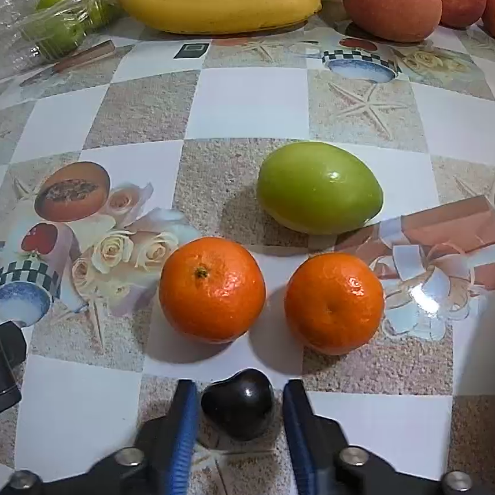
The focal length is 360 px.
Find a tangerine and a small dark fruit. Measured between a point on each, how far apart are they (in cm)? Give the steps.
Tangerine: pixel (210, 289), depth ≈ 11.9 cm
Small dark fruit: pixel (236, 403), depth ≈ 11.8 cm
Difference across the image ≈ 4.0 cm
Depth difference = 11.9 - 11.8 = 0.1 cm
Total distance = sqrt(difference across the image^2 + depth difference^2) = sqrt(4.0^2 + 0.1^2) = 4.0 cm
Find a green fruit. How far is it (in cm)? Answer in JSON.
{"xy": [313, 187], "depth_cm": 12.6}
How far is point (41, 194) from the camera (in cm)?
18.5
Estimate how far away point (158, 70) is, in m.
0.200
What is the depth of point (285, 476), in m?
0.127
